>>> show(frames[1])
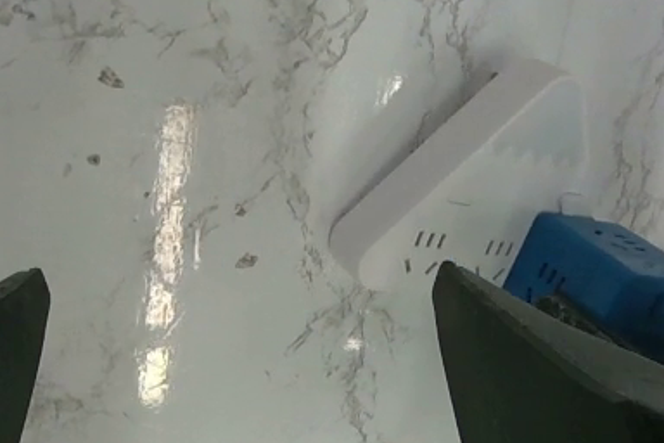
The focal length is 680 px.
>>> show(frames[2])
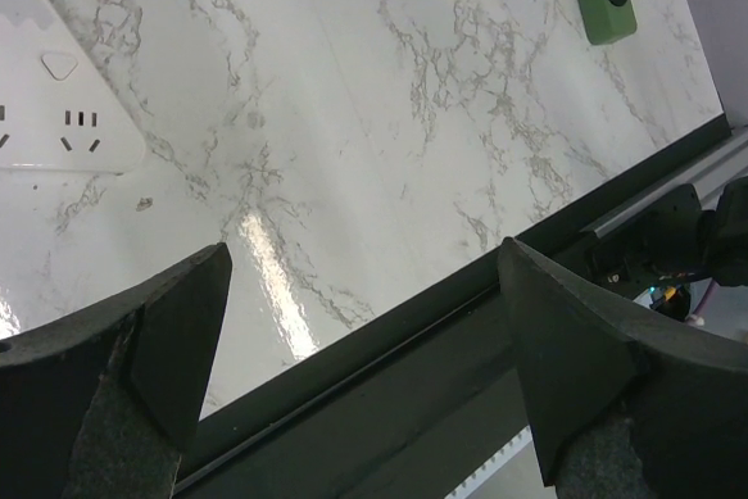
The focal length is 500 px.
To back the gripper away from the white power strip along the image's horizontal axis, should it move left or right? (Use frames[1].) Left
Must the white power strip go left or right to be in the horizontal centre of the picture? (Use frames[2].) Right
